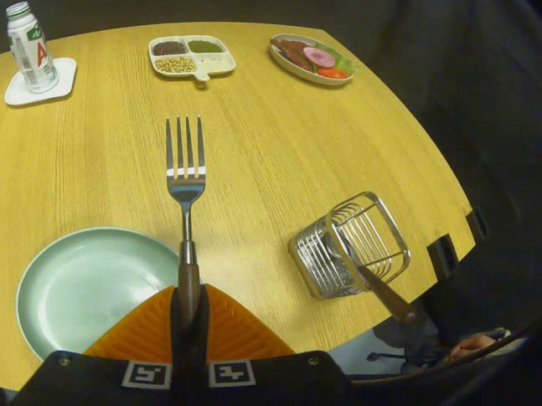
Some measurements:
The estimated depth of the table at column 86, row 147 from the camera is 28.8cm.
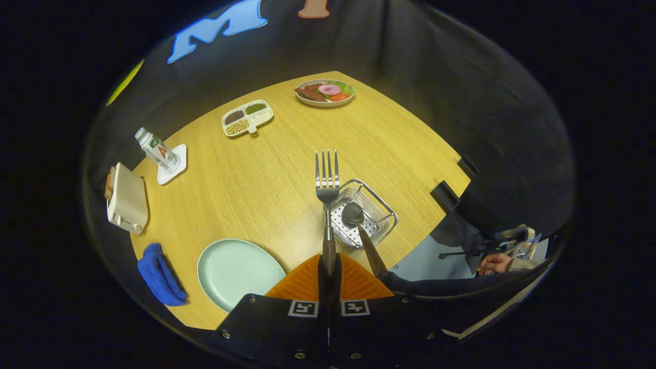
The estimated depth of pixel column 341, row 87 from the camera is 51.5cm.
